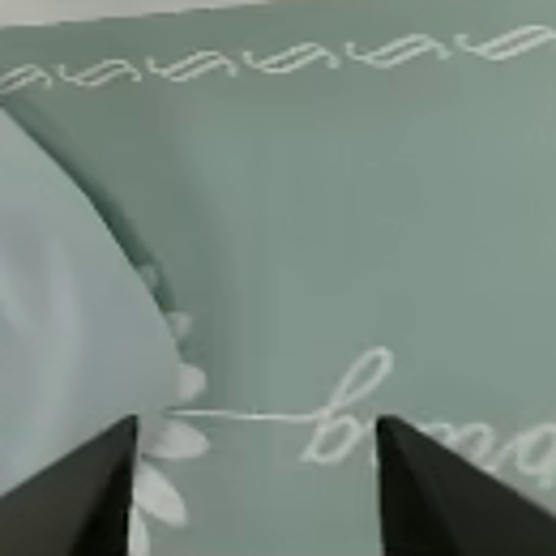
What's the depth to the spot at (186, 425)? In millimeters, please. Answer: In this image, the depth of the spot at (186, 425) is roughly 334 mm.
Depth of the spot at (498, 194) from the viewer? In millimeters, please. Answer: The spot at (498, 194) appears at a camera distance of 299 mm.
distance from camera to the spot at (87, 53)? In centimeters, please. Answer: The distance between the lens and the spot at (87, 53) is 34.4 cm.
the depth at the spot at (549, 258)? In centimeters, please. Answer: The range from the camera to the spot at (549, 258) is 29.4 cm.
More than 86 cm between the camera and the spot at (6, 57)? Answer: no
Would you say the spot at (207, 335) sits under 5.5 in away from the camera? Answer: no
